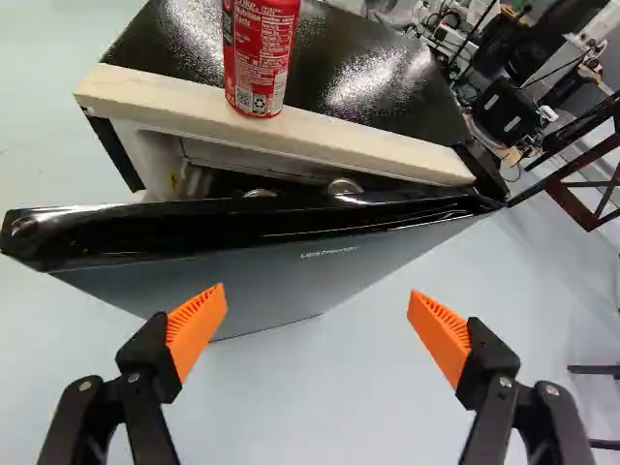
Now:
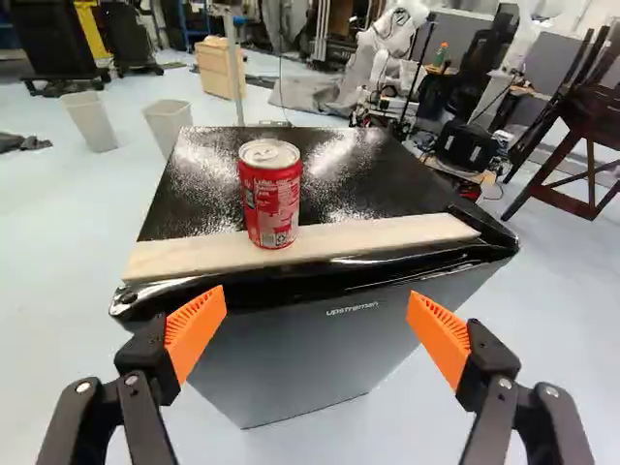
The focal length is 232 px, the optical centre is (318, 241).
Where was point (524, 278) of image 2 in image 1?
[498, 264]
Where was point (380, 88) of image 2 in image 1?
[442, 12]
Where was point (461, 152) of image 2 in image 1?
[498, 119]
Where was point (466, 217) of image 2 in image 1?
[469, 159]
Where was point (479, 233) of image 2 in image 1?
[473, 178]
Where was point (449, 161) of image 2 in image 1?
[482, 124]
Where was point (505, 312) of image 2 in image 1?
[467, 286]
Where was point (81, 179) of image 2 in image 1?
[76, 25]
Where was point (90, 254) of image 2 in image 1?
[76, 112]
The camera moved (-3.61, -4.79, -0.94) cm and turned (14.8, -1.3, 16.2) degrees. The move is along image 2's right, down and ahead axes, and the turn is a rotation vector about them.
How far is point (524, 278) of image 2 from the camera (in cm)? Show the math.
Match in image 1: (498, 264)
Lens distortion: small
With the camera's turn undone = (498, 264) rotated by (-14.8, 1.3, -16.2) degrees = (520, 271)
Parallax in y = 271 - 278 = -7 px, too small to triangulate
Depth by eye ≈ 137.0 cm
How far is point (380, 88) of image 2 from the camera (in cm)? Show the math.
Match in image 1: (442, 12)
Lens distortion: too large to triangulate
Depth by eye ≈ 215.6 cm
